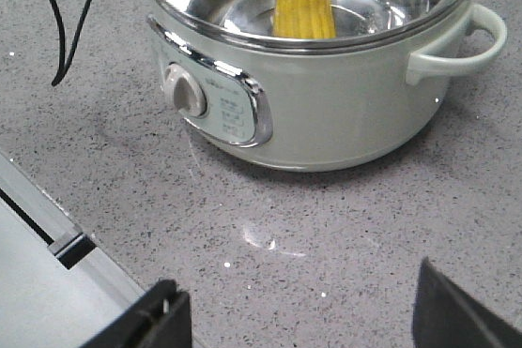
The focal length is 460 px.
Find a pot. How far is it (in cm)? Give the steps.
Location: (288, 104)
Opposite edges: (159, 70), (478, 70)
Size in the image = 478 − 159 = 319 px
True size ≈ 21.6 cm
Distance from the camera = focal length × true size / size in the image = 460 × 21.6 / 319 = 31.1 cm
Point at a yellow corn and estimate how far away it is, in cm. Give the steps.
Location: (303, 15)
Opposite edges: (276, 3), (330, 3)
Size in the image = 330 − 276 = 54 px
True size ≈ 4.4 cm
Distance from the camera = focal length × true size / size in the image = 460 × 4.4 / 54 = 37.5 cm
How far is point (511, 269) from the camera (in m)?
0.331
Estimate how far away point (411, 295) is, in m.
0.321
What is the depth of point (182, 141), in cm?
41.0
